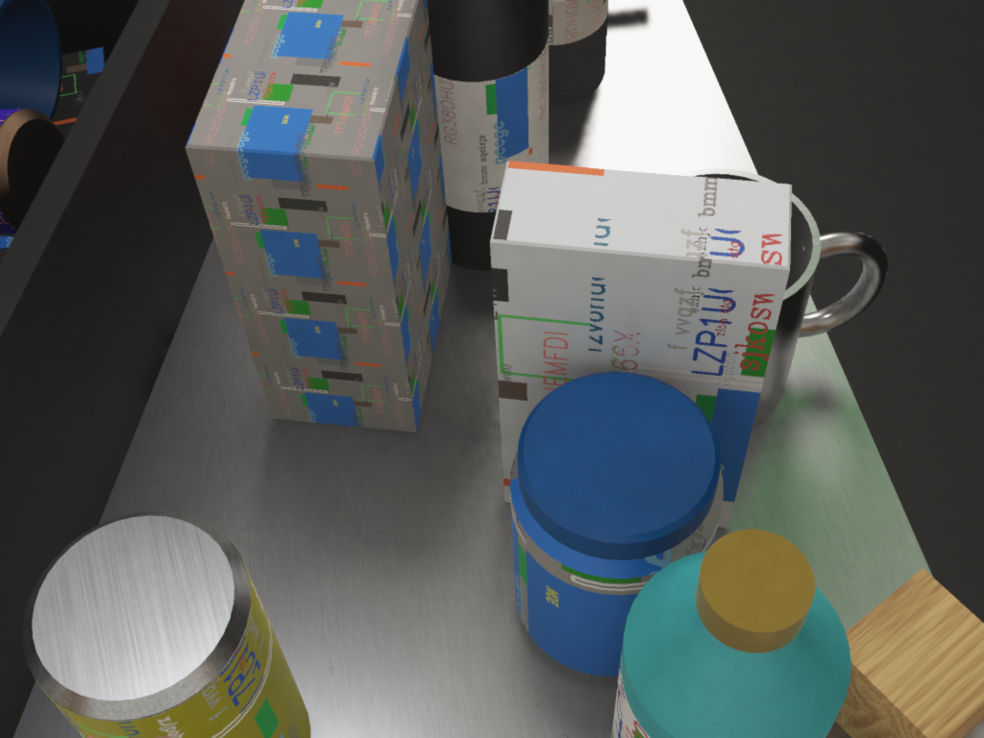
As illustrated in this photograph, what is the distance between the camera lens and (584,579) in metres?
0.401

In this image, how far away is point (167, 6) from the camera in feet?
1.718

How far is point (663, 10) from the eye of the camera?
69.7 centimetres

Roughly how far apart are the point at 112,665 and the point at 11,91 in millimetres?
369

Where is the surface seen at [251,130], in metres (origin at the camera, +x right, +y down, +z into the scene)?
(-0.080, -0.080, 0.414)

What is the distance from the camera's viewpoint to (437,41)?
1.585 feet

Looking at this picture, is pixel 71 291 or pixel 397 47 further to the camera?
pixel 71 291

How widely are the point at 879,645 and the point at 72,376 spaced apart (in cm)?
31.1

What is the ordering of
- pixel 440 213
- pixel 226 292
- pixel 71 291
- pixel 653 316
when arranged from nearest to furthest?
pixel 653 316 < pixel 71 291 < pixel 440 213 < pixel 226 292

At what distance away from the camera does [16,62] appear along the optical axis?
61.2 cm

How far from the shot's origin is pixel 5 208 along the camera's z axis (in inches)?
19.85

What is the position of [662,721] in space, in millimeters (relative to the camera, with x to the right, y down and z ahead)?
(48, 99, 349)

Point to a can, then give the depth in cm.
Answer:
(159, 636), 35.1 cm

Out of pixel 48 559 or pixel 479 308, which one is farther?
pixel 479 308

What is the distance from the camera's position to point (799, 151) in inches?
36.42

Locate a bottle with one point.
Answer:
(732, 647)

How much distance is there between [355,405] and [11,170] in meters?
0.169

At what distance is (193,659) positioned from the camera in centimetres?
34.6

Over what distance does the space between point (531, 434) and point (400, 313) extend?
0.303 feet
